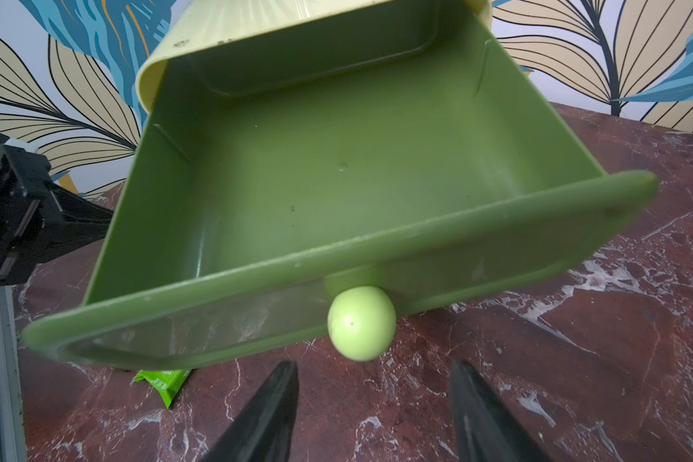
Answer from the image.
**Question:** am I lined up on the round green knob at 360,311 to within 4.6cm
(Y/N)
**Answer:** Y

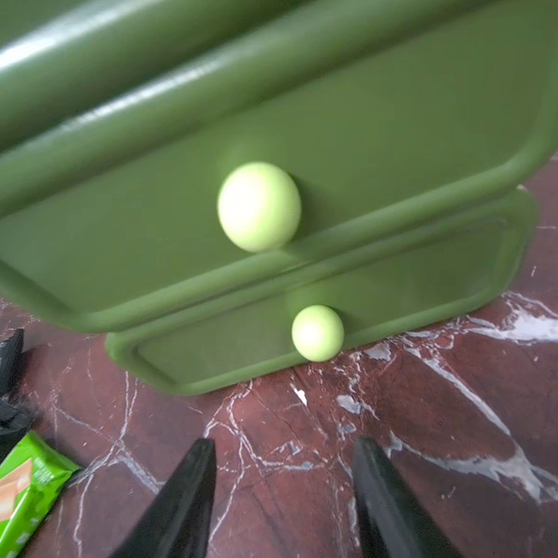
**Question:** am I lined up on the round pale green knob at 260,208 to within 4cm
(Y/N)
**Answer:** N

